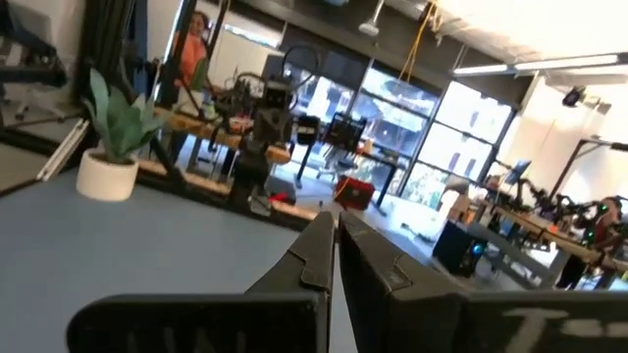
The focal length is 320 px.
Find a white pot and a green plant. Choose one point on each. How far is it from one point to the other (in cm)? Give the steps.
White pot: at (105, 180), depth ≈ 60.2 cm
Green plant: at (128, 124), depth ≈ 58.4 cm
Offset across the image ≈ 11.7 cm
Depth offset = 60.2 - 58.4 = 1.8 cm
Total distance = √(offset across the image² + depth offset²) = √(11.7² + 1.8²) = 11.8 cm
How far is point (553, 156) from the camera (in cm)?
388.6
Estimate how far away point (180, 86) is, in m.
1.955
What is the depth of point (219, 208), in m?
0.775
